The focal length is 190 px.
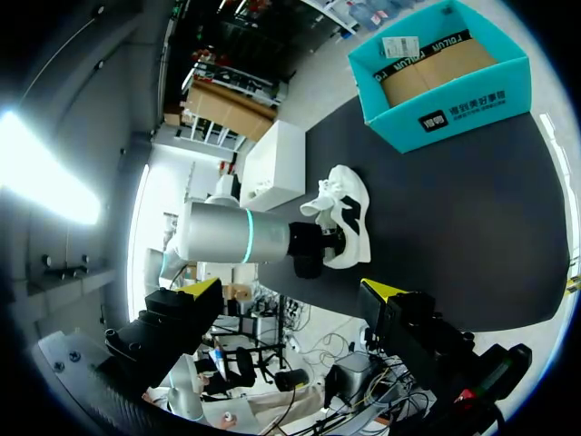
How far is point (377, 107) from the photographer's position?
37.0cm

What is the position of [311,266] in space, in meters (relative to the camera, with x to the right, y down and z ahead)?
(0.041, 0.107, 0.384)

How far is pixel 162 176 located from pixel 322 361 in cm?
501.9

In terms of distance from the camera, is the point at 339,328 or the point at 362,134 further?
the point at 339,328

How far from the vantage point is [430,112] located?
0.808ft

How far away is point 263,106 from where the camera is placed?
3.236 metres

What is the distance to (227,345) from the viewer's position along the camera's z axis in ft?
7.138

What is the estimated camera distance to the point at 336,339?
133.2cm

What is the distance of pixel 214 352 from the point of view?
151.1 cm

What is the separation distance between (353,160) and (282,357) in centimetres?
226.0

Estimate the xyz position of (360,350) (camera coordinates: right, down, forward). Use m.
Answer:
(0.462, 0.912, 0.994)

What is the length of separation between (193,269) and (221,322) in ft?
7.295

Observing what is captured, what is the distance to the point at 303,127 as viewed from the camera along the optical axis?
2.412m

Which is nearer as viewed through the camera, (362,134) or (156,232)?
(362,134)

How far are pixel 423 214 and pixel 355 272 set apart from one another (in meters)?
0.235

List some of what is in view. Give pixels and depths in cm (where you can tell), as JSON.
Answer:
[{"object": "shoebox", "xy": [453, 104]}, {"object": "shoe", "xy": [350, 213], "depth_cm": 46.3}]

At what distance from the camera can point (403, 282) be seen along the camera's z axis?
358 mm

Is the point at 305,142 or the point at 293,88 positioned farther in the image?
the point at 293,88
